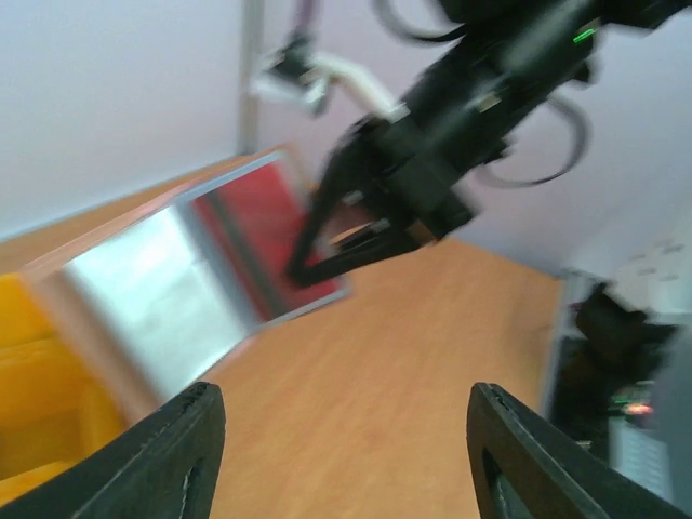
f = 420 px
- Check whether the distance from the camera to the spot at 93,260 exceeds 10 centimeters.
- Yes
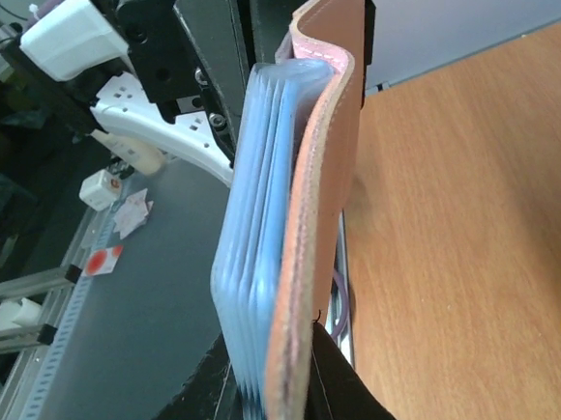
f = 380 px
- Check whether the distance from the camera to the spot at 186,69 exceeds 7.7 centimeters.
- Yes
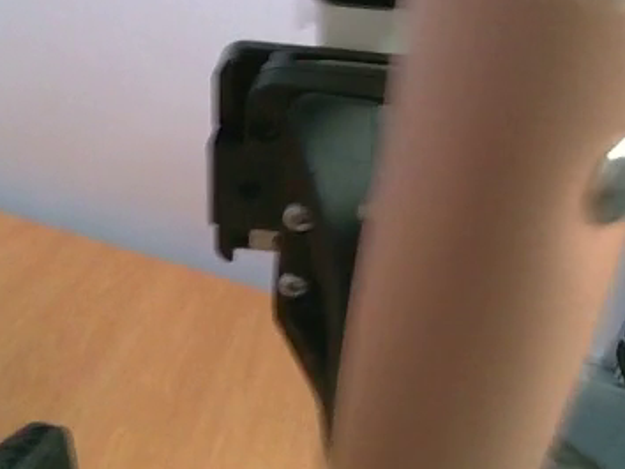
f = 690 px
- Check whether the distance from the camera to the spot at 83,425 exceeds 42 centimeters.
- Yes
